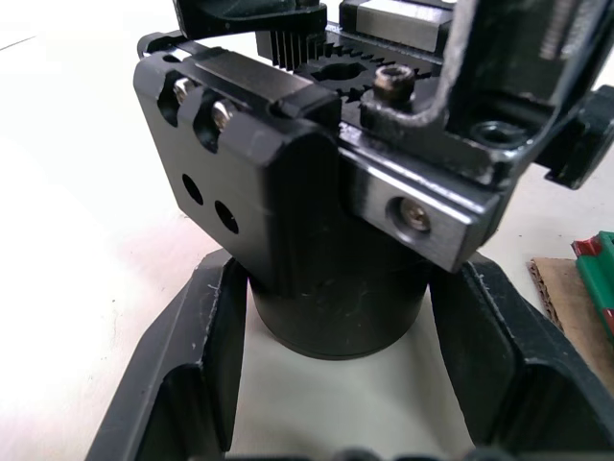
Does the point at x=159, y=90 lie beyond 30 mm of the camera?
yep
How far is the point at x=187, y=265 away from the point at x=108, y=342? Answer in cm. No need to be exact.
About 3 cm apart.
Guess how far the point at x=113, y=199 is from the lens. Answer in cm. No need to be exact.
13 cm, roughly.
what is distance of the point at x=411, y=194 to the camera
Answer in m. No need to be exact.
Approximately 0.05 m.
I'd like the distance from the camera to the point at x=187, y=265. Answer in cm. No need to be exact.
It's about 11 cm away.
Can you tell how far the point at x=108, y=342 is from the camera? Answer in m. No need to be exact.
Roughly 0.09 m from the viewpoint.
